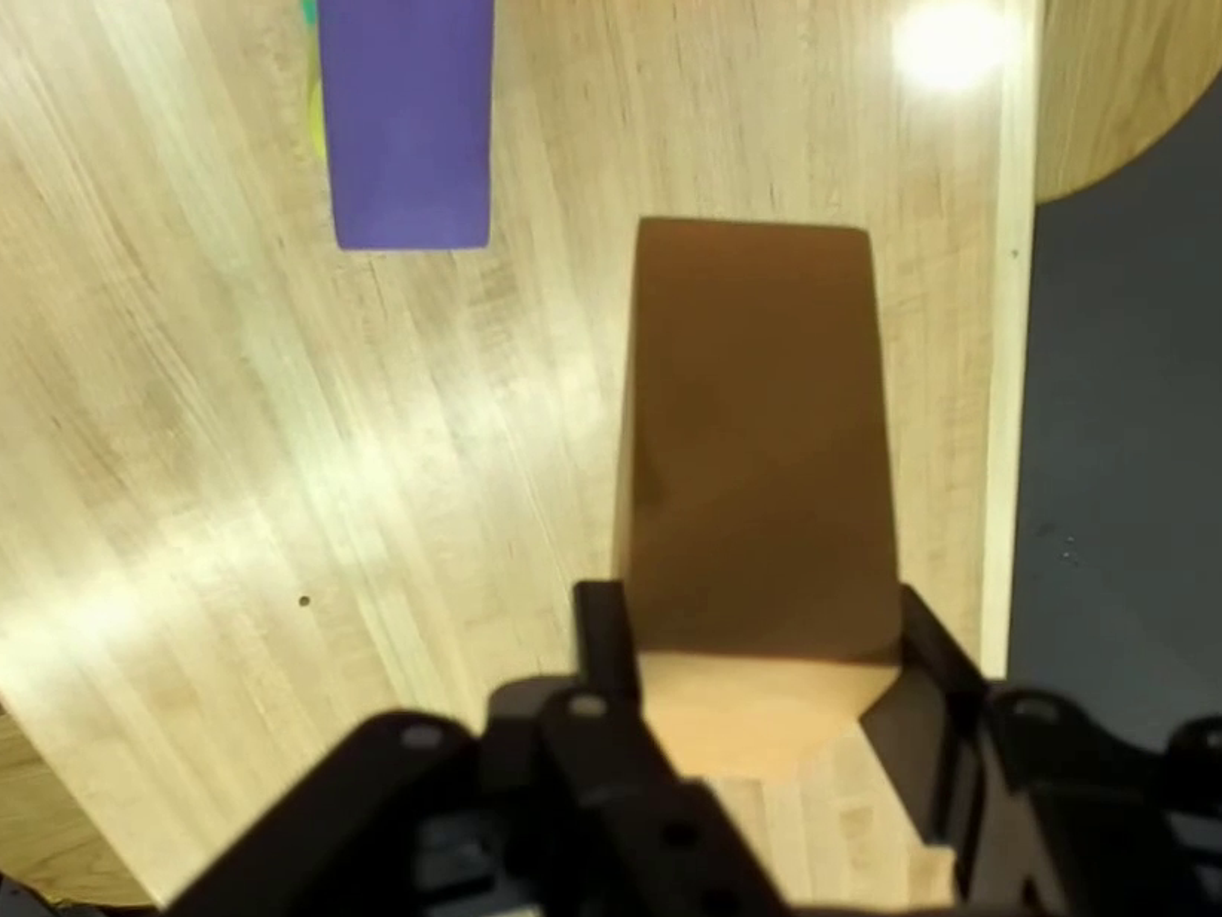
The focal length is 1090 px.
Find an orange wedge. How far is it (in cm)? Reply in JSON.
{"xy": [760, 446], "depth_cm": 16.3}
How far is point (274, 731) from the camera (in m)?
0.648
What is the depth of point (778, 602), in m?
0.153
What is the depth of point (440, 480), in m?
0.565
